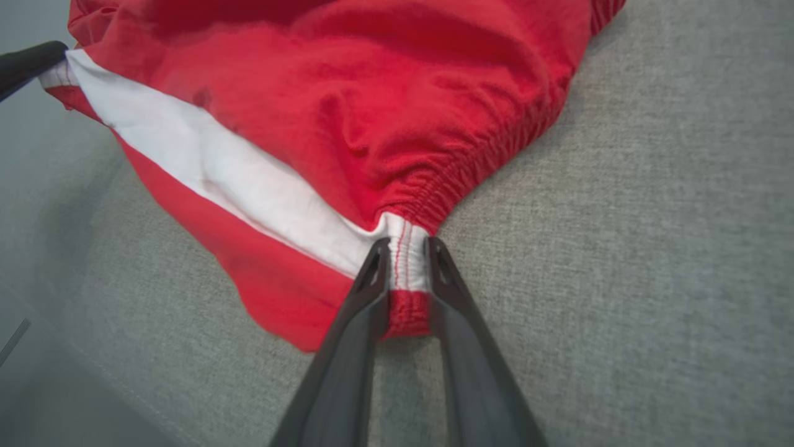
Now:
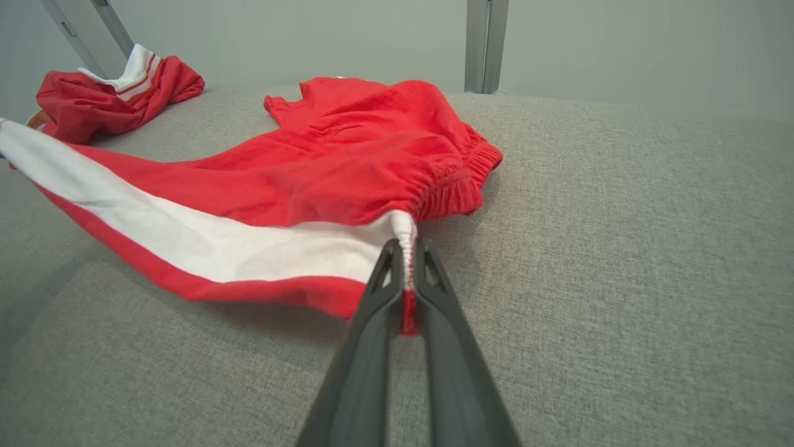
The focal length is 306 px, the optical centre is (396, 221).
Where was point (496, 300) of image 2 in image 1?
[691, 52]
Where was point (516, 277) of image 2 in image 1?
[712, 22]
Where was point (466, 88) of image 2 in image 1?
out of view
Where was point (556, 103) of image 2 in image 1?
out of view
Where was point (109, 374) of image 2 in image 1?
[194, 241]
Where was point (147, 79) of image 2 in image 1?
out of view
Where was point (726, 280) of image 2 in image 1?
out of view
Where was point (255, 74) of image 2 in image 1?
out of view
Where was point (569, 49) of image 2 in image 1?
out of view
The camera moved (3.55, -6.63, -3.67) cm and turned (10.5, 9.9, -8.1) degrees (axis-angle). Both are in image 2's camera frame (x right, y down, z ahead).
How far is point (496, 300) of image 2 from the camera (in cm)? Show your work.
Match in image 1: (691, 52)
Lens distortion: too large to triangulate
Depth by eye ≈ 16.2 cm
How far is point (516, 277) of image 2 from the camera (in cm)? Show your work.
Match in image 1: (712, 22)
Lens distortion: too large to triangulate
Depth by eye ≈ 17.0 cm
